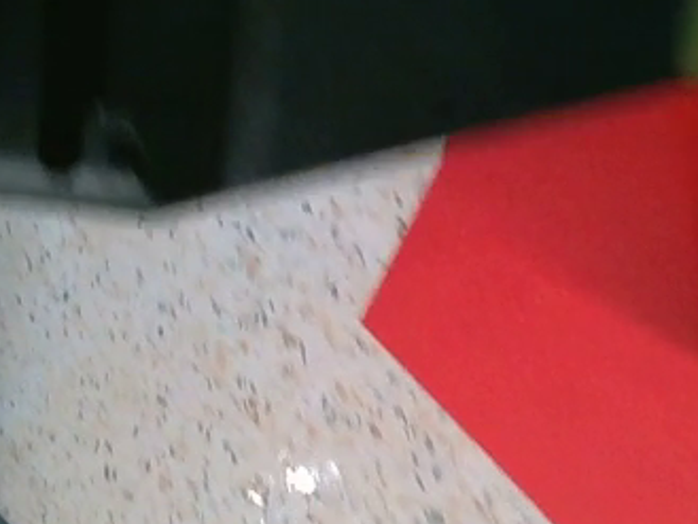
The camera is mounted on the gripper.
Camera-to-pixel (x=287, y=242) range? Measure in centimeters. -> 17.1 cm
Does pixel (x=412, y=319) fall at a range of less than 10 cm from the camera? Yes or no? -> No
What's farther from the viewpoint: pixel (x=249, y=499) or pixel (x=690, y=342)? -> Pixel (x=249, y=499)
Length of the straight line joining pixel (x=249, y=499) and pixel (x=365, y=488)? Measure in centimeters. -> 4.3 cm
I'd like the distance from the camera to pixel (x=584, y=79). Measure in centimeters. -> 6.1 cm
Give the depth of pixel (x=39, y=295) relative to the camera. Measure in centimeters. -> 25.7 cm
Find the distance between pixel (x=365, y=488) and the camera. Measure in centimeters. -> 17.1 cm
